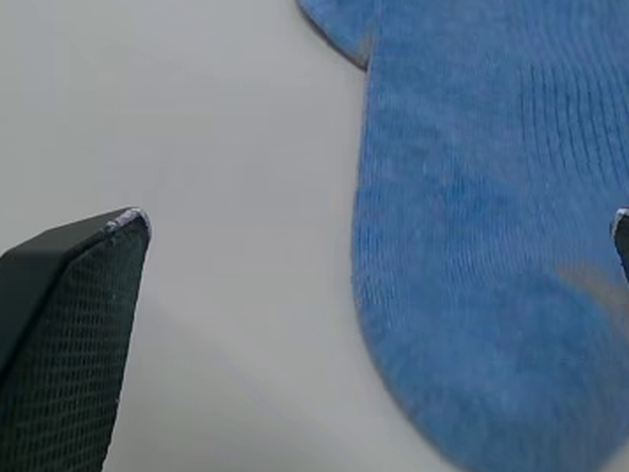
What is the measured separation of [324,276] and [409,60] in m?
0.073

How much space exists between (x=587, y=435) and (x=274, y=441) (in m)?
0.059

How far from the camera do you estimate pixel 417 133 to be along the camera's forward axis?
0.176 m

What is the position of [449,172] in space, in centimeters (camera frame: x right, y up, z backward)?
(3.3, 1.6, -17.0)

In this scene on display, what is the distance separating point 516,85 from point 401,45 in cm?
3.5

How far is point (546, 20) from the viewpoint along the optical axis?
21.3 centimetres

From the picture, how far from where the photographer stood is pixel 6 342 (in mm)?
64

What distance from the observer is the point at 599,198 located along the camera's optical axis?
0.173 metres

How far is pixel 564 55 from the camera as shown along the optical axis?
20.5 centimetres

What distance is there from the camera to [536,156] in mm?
178

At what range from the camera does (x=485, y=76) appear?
0.191 metres

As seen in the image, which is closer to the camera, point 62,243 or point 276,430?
point 62,243

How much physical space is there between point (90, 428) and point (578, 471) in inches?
3.70

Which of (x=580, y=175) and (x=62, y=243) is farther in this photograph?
(x=580, y=175)

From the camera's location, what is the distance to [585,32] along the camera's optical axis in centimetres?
21.4

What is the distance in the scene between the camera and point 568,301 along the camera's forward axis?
0.150m

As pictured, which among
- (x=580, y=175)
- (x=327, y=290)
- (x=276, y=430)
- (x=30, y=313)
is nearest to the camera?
(x=30, y=313)

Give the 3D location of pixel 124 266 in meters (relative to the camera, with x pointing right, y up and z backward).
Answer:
(-0.026, -0.004, -0.095)

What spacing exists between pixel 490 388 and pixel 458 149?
0.211 ft

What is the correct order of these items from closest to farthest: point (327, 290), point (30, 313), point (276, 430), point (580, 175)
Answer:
1. point (30, 313)
2. point (276, 430)
3. point (327, 290)
4. point (580, 175)

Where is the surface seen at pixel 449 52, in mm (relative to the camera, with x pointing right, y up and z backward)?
(39, 52, -193)

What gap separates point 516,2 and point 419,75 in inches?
2.12

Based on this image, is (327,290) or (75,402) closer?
(75,402)
